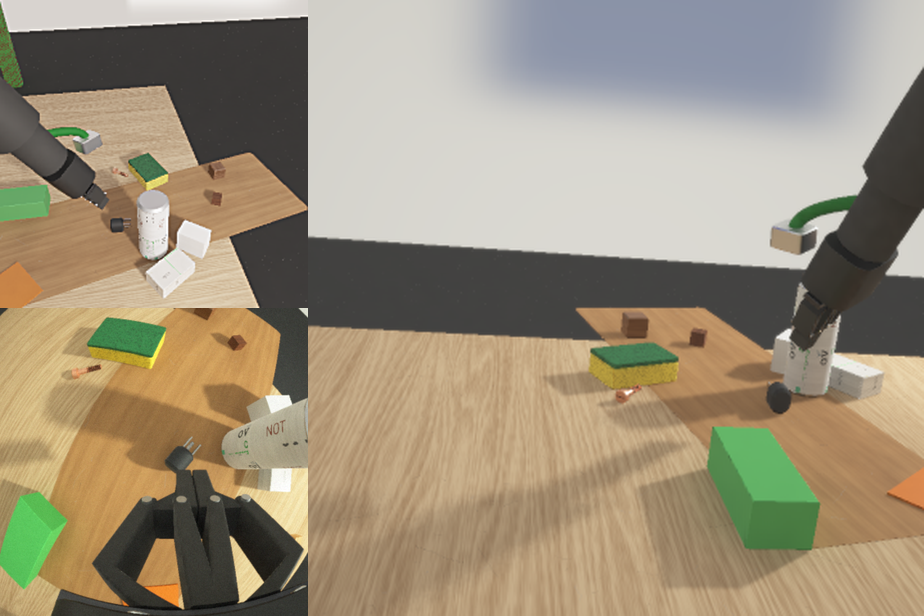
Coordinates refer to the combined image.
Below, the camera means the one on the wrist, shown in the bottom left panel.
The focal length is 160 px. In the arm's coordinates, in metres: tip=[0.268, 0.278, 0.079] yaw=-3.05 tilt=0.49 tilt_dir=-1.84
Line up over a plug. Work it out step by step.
Plug: at (180, 457)
Spot straight below the gripper: (169, 477)
Gap right in the picture ≈ 0.007 m
Gap up in the picture ≈ 0.022 m
Picture right, in the arm's axes = (cos(yaw), sin(yaw)) = (cos(-3.05), sin(-3.05)) = (-0.996, -0.091)
Picture up, in the arm's axes = (-sin(yaw), cos(yaw)) = (0.091, -0.996)
Move = gap right · picture right + gap up · picture up = 0.007 · (-0.996, -0.091) + 0.022 · (0.091, -0.996) = (-0.005, -0.023) m
Goal = tip + move = (0.268, 0.278) + (-0.005, -0.023) = (0.263, 0.255) m
Length of the move = √((-0.005)² + (-0.023)²) = 0.024 m
Lined up before the move (within 0.02 m)? 0.024 ≥ 0.02, so no
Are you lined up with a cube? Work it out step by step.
Cube: at (236, 342)
Spot straight below the gripper: (169, 477)
Gap right in the picture ≈ 0.105 m
Gap up in the picture ≈ 0.211 m
Picture right, in the arm's axes = (cos(yaw), sin(yaw)) = (cos(-3.05), sin(-3.05)) = (-0.996, -0.091)
Picture up, in the arm's axes = (-sin(yaw), cos(yaw)) = (0.091, -0.996)
Move = gap right · picture right + gap up · picture up = 0.105 · (-0.996, -0.091) + 0.211 · (0.091, -0.996) = (-0.085, -0.220) m
Goal = tip + move = (0.268, 0.278) + (-0.085, -0.220) = (0.183, 0.058) m
Length of the move = √((-0.085)² + (-0.220)²) = 0.236 m
Lined up (within 0.02 m)? 0.236 ≥ 0.02, so no
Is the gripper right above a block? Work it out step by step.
Block: at (267, 406)
Spot straight below the gripper: (169, 477)
Gap right in the picture ≈ 0.117 m
Gap up in the picture ≈ 0.089 m
Picture right, in the arm's axes = (cos(yaw), sin(yaw)) = (cos(-3.05), sin(-3.05)) = (-0.996, -0.091)
Picture up, in the arm's axes = (-sin(yaw), cos(yaw)) = (0.091, -0.996)
Move = gap right · picture right + gap up · picture up = 0.117 · (-0.996, -0.091) + 0.089 · (0.091, -0.996) = (-0.108, -0.099) m
Goal = tip + move = (0.268, 0.278) + (-0.108, -0.099) = (0.160, 0.179) m
Length of the move = √((-0.108)² + (-0.099)²) = 0.147 m
Lined up (within 0.02 m)? 0.147 ≥ 0.02, so no
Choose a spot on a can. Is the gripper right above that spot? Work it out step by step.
Can: at (285, 439)
Spot straight below the gripper: (169, 477)
Gap right in the picture ≈ 0.066 m
Gap up in the picture ≈ 0.031 m
Picture right, in the arm's axes = (cos(yaw), sin(yaw)) = (cos(-3.05), sin(-3.05)) = (-0.996, -0.091)
Picture up, in the arm's axes = (-sin(yaw), cos(yaw)) = (0.091, -0.996)
Move = gap right · picture right + gap up · picture up = 0.066 · (-0.996, -0.091) + 0.031 · (0.091, -0.996) = (-0.063, -0.037) m
Goal = tip + move = (0.268, 0.278) + (-0.063, -0.037) = (0.205, 0.241) m
Length of the move = √((-0.063)² + (-0.037)²) = 0.073 m
Lined up (within 0.02 m)? 0.073 ≥ 0.02, so no
